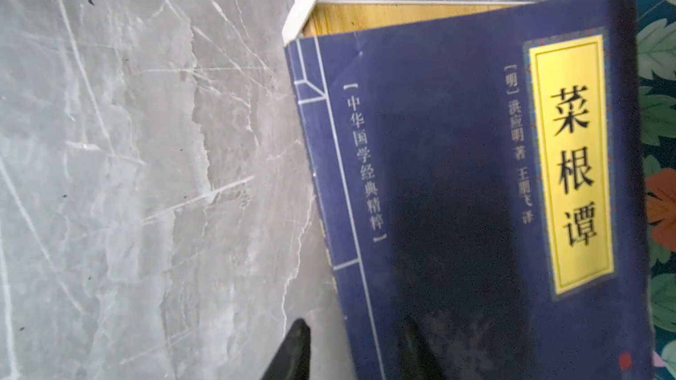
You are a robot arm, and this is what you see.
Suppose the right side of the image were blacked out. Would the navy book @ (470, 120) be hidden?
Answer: Yes
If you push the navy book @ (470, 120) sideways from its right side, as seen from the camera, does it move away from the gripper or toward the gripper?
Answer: Toward the gripper
